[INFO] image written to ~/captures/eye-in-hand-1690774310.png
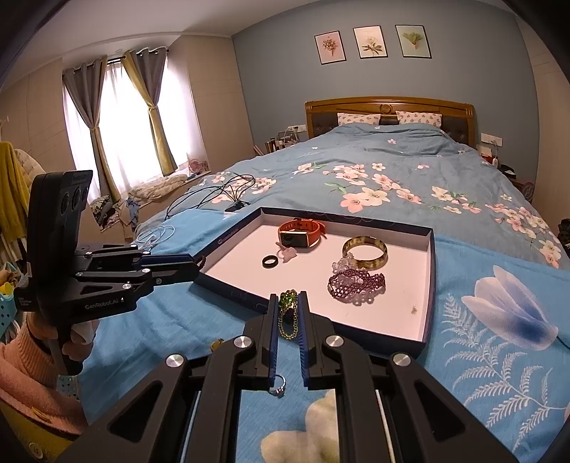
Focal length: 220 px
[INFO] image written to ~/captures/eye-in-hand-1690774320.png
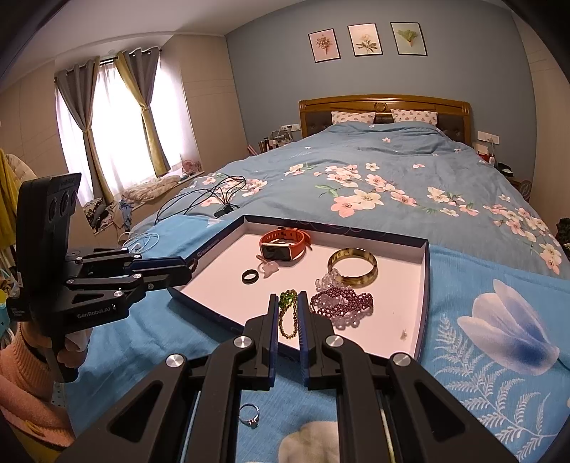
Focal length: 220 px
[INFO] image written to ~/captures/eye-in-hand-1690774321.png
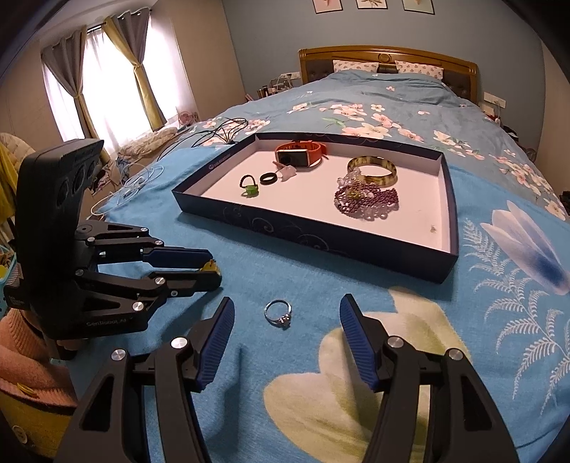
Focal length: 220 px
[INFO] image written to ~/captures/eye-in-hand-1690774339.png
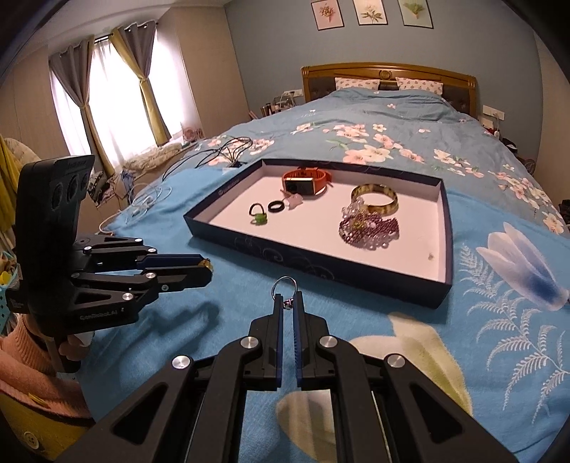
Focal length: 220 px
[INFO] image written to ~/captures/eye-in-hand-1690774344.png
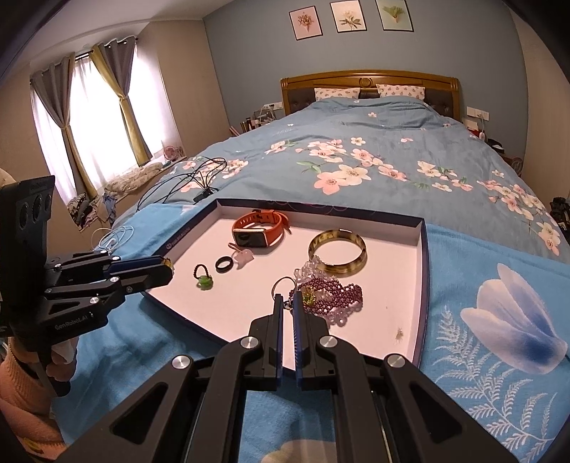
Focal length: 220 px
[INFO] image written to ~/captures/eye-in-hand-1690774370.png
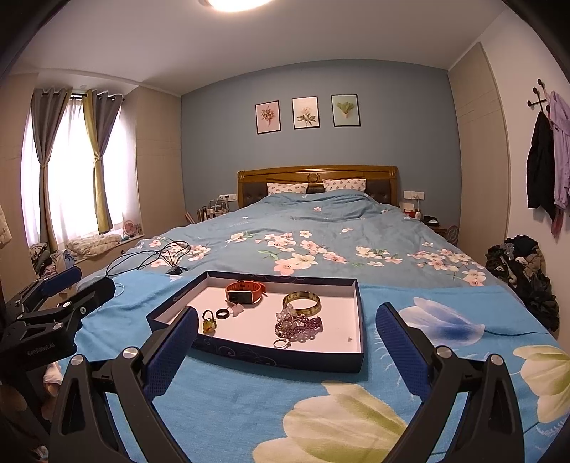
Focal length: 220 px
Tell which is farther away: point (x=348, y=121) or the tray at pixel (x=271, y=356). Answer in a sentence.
Point (x=348, y=121) is the more distant one.

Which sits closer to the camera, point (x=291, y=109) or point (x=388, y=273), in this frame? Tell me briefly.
Point (x=388, y=273).

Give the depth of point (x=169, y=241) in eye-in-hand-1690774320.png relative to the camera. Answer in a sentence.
It's roughly 0.41 metres from the lens.

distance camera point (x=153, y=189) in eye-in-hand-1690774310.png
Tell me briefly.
1.90 metres from the camera.

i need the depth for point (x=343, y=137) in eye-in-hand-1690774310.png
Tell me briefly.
About 1.62 metres from the camera.

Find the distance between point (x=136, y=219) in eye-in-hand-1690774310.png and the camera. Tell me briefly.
Depth: 1.78 metres.

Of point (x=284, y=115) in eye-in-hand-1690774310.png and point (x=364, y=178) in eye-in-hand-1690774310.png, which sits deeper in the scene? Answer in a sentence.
Point (x=284, y=115) in eye-in-hand-1690774310.png sits farther back.

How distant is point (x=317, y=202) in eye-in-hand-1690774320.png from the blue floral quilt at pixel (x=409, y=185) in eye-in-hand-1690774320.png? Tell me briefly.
About 0.41 metres, straight-line.

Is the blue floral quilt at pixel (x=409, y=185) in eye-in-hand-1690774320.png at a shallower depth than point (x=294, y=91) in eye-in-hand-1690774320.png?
Yes.

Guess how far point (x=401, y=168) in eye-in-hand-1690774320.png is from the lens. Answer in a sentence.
It's about 0.84 metres away.

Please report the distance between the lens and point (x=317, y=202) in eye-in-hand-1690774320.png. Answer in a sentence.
That's 0.55 metres.

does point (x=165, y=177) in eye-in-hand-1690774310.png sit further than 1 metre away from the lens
Yes.

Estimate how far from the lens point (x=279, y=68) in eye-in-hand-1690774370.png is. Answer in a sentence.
The camera is 2.01 metres from point (x=279, y=68) in eye-in-hand-1690774370.png.

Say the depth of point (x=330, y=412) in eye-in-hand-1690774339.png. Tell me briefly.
0.11 metres.

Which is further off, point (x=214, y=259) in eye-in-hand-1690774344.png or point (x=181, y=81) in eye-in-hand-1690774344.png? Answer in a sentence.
The more distant is point (x=181, y=81) in eye-in-hand-1690774344.png.

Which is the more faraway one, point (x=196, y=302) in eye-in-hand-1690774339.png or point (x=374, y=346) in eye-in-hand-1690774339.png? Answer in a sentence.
Point (x=196, y=302) in eye-in-hand-1690774339.png is the farther one.

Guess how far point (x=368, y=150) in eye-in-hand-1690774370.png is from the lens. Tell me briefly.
Estimated at 2.08 metres.

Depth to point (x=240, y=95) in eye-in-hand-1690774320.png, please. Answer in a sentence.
It's roughly 2.40 metres from the lens.

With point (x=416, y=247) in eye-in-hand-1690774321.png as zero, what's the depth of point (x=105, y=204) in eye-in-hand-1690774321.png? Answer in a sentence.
Point (x=105, y=204) in eye-in-hand-1690774321.png is farther by 0.24 metres.

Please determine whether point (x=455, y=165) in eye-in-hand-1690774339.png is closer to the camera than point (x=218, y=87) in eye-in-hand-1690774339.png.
Yes.

